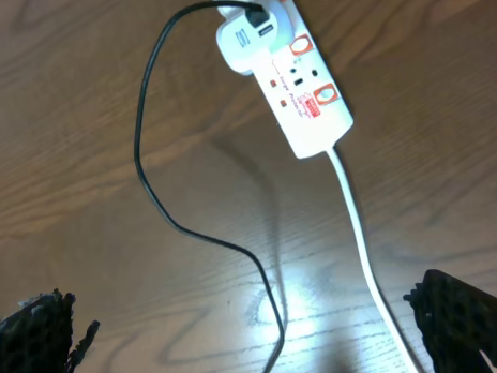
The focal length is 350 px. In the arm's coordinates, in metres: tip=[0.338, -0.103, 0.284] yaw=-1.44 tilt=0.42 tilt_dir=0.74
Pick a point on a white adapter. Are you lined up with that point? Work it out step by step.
White adapter: at (268, 47)
Spot straight below the gripper: (298, 192)
Error right in the image: about -0.026 m
Error up in the image: about 0.140 m
Image right, in the arm's axes = (cos(yaw), sin(yaw)) = (cos(-1.44), sin(-1.44)) = (0.130, -0.991)
Image up, in the arm's axes = (-sin(yaw), cos(yaw)) = (0.991, 0.130)
Move = error right * image right + error up * image up = -0.026 * (0.130, -0.991) + 0.140 * (0.991, 0.130) = (0.135, 0.044) m
Target = tip + move = (0.338, -0.103) + (0.135, 0.044) = (0.473, -0.059) m
Length of the move = sqrt(0.135^2 + 0.044^2) = 0.142 m
Lined up (within 0.02 m)? 0.142 >= 0.02, so no
